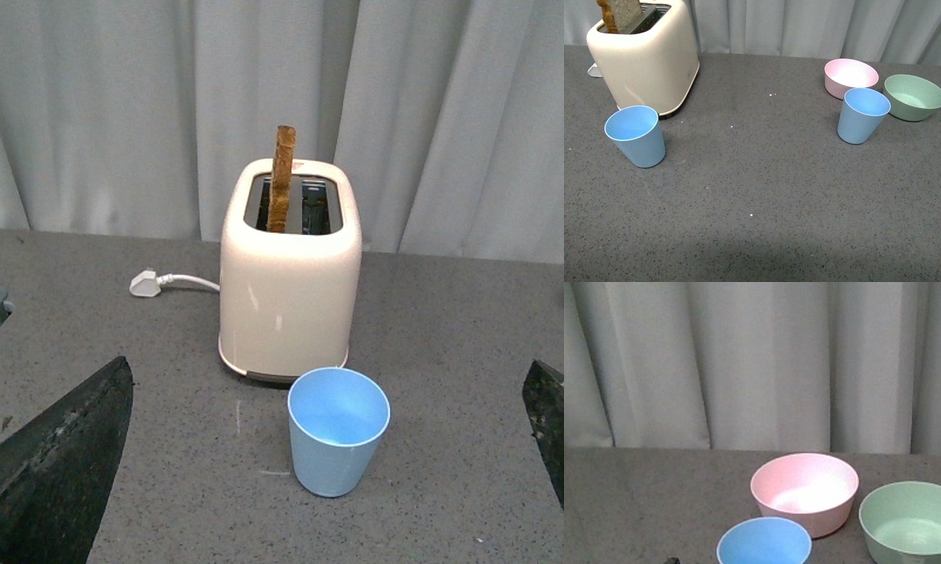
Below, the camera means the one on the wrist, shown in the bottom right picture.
the spot at pixel (631, 385) or the pink bowl at (803, 492) in front = The pink bowl at (803, 492)
estimated depth of the spot at pixel (823, 426) = 70 cm
the spot at pixel (597, 540) distance to camera = 57 cm
the spot at pixel (875, 553) depth value = 47 cm
the spot at pixel (908, 434) observed depth = 68 cm
est. distance the pink bowl at (803, 492) to the spot at pixel (887, 343) = 21 cm
the spot at pixel (887, 343) depth (from camera) = 62 cm
